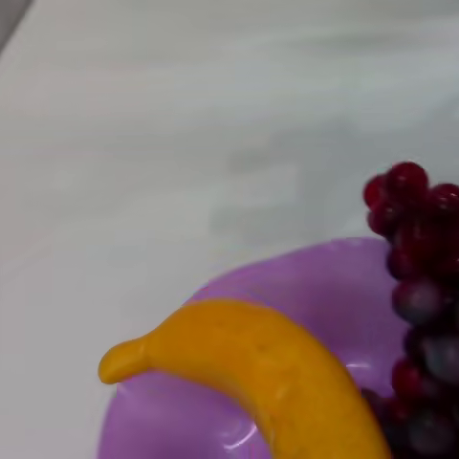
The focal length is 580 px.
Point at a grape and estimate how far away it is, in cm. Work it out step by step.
Location: (449, 354)
Edge pixels: (450, 336), (450, 383)
Size in the image = 383 - 336 = 47 px
Real size ~ 1.7 cm
Distance = focal length * real size / size in the image = 580 * 1.7 / 47 = 21.0 cm
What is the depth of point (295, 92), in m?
0.485
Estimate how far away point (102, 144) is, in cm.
52.8
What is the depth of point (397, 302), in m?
0.237
